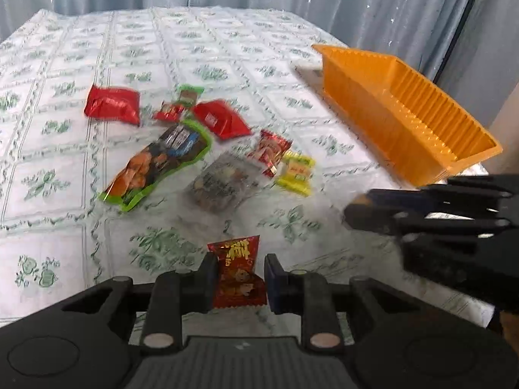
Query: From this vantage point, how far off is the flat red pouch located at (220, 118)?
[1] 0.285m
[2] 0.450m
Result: 1
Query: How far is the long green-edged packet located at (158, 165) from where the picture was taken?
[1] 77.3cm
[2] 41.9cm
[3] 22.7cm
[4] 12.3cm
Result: 3
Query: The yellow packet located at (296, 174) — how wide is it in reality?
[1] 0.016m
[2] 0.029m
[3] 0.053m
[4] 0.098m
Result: 2
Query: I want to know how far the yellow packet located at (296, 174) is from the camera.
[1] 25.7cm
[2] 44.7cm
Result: 1
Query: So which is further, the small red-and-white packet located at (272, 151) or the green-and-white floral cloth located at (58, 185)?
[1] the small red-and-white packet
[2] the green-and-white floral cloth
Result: 1
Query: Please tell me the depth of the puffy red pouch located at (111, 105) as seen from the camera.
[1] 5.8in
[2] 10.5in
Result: 2
